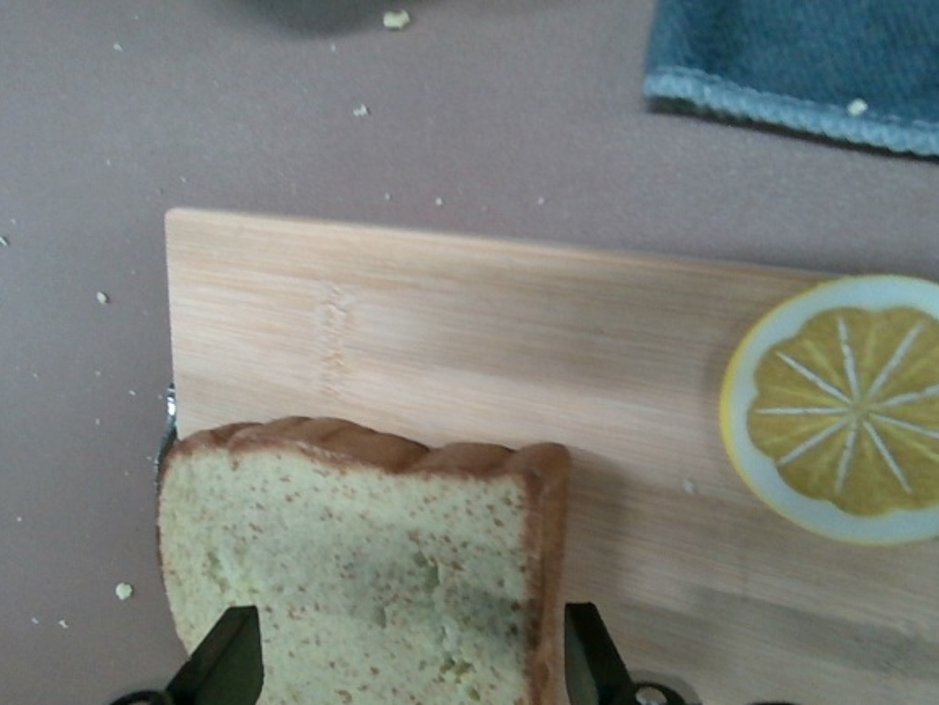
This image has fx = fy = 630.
Q1. pointing line of jaws within 3 cm of the cutting board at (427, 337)
Return JSON.
A1. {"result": false}

Q2. Distance from the end of the fingers to the slice at (847, 411), please. In centimetres, please. Return JSON.
A2. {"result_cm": 11.5}

Q3. please estimate depth for the cutting board
In centimetres, please. Return JSON.
A3. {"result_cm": 18.0}

